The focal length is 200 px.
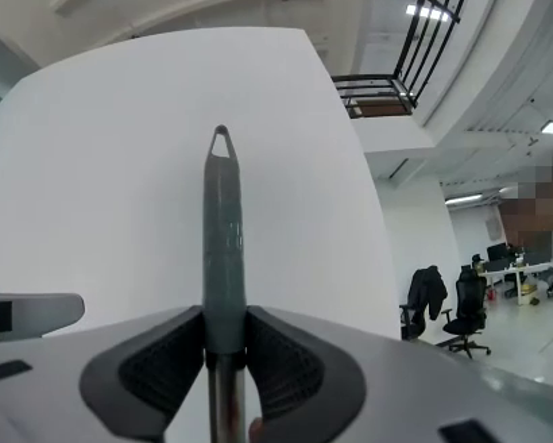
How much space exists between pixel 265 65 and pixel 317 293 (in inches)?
23.73

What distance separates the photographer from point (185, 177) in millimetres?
416

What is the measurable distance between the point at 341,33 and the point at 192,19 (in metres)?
3.126

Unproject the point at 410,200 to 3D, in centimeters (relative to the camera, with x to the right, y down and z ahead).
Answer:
(229.3, -31.7, 331.5)

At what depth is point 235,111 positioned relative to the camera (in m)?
0.459

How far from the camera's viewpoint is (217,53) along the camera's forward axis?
0.534 metres

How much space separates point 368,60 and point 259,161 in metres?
6.151

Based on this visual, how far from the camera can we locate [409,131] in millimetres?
2102

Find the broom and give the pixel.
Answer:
(219, 219)

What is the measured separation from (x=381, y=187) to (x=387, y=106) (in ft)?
4.443

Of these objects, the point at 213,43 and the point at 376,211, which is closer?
the point at 376,211

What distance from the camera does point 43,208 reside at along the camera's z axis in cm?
40.8

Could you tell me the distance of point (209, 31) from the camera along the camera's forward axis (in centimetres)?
58.3

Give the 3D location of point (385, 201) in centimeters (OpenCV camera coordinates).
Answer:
(180.6, -29.9, 332.5)

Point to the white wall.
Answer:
(101, 208)

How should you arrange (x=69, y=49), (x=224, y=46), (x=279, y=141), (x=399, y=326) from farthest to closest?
(x=69, y=49) > (x=224, y=46) > (x=279, y=141) > (x=399, y=326)

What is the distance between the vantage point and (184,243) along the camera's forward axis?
37.9 centimetres

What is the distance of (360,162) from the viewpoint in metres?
0.418

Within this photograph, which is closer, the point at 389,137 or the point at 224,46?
the point at 224,46
